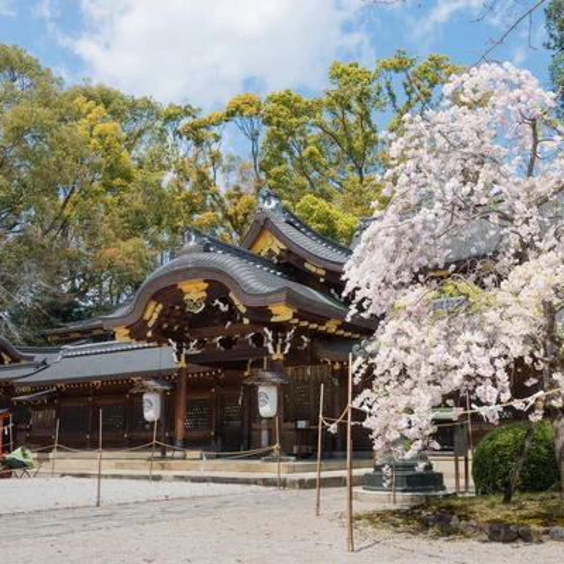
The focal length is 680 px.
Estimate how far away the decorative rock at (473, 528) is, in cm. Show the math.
Endpoints: (457, 527), (485, 531)
True size ≈ 29.9 cm
Size in pixels = √((485 − 457)² + (531 − 527)²) = 28 px
Depth = focal length × true size ÷ size in pixels = 680 × 29.9 ÷ 28 = 726.1 cm
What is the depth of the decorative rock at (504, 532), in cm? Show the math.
Endpoints: (486, 530), (519, 534)
True size ≈ 33.4 cm
Size in pixels = √((519 − 486)² + (534 − 530)²) = 33 px
Depth = focal length × true size ÷ size in pixels = 680 × 33.4 ÷ 33 = 688.2 cm
